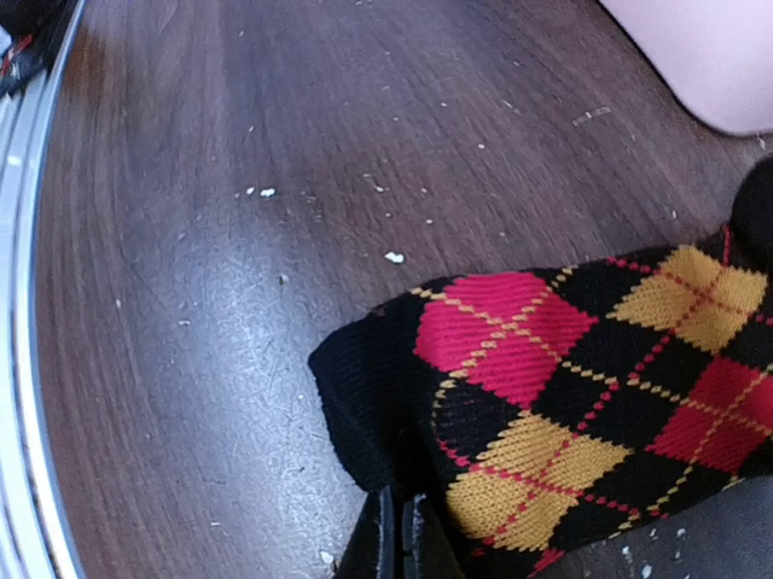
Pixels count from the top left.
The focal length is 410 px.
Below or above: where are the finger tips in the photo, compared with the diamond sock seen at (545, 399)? In the photo, the finger tips are below the diamond sock seen at (545, 399).
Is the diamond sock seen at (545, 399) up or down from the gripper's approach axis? Shift up.
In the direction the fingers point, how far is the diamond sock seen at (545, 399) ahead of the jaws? 1.1 centimetres or so.
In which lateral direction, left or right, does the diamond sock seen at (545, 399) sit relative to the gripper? Right, judging by the image.
